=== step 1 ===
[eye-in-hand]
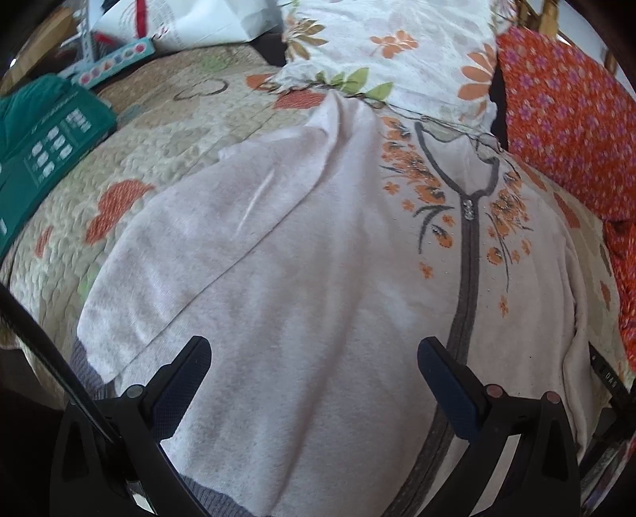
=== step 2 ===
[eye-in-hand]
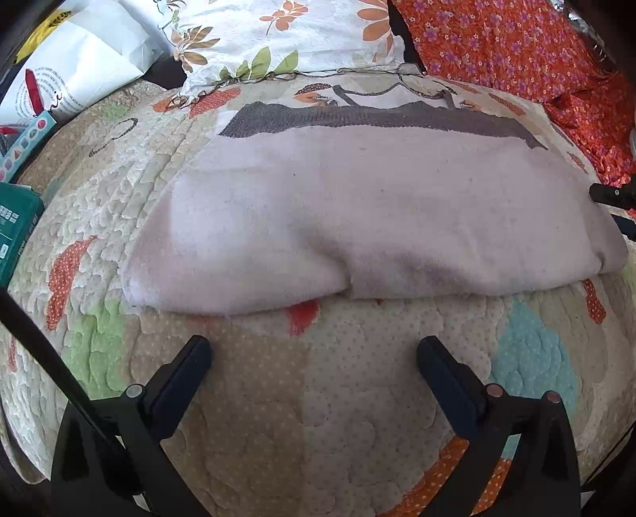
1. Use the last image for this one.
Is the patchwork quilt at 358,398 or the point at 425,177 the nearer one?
the patchwork quilt at 358,398
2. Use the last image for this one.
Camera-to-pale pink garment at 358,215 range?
roughly 4.3 inches
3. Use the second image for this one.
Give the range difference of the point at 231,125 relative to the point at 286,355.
roughly 3.8 inches
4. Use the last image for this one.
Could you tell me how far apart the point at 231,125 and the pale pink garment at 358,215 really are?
roughly 7.0 inches
